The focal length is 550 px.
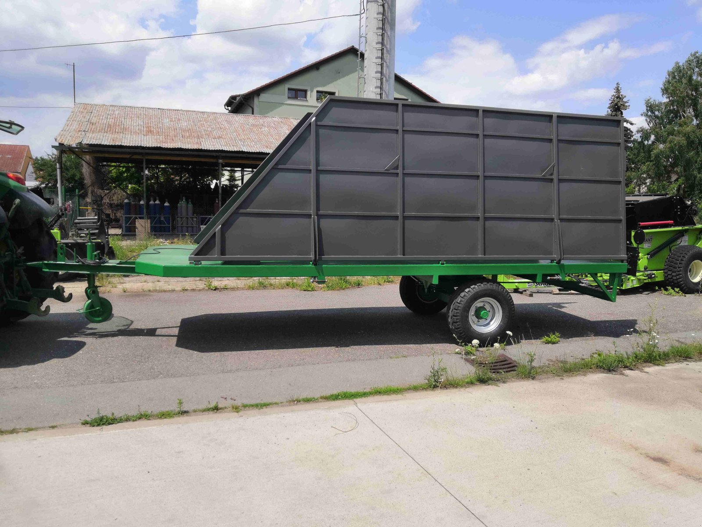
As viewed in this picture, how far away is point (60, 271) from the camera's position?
6863mm

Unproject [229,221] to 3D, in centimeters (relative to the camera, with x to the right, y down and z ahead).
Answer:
(-135, -47, 616)

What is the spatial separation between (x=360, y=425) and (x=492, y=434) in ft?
3.43

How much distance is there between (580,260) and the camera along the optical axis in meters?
7.26

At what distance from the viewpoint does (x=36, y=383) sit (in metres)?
5.37

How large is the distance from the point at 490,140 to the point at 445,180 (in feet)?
2.54

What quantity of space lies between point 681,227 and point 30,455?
39.1 ft

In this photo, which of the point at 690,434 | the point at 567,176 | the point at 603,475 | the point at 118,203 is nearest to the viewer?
the point at 603,475

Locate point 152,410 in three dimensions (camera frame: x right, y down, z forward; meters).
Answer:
(-1.71, 1.26, 4.75)

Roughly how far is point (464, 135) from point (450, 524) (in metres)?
4.82

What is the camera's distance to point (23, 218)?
671cm

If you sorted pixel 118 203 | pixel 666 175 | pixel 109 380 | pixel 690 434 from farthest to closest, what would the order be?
pixel 666 175, pixel 118 203, pixel 109 380, pixel 690 434

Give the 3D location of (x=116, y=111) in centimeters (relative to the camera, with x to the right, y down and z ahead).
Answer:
(-993, -644, 2344)

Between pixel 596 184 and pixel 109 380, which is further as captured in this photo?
pixel 596 184

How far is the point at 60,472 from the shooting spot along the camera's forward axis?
3631 millimetres

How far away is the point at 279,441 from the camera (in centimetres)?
418

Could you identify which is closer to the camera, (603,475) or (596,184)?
(603,475)

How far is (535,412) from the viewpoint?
4.89 meters

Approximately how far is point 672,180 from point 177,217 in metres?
28.0

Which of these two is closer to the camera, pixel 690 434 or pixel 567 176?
pixel 690 434

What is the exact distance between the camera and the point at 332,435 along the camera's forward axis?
4297 millimetres

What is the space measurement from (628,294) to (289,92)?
107 feet

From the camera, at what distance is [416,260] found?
21.9 feet
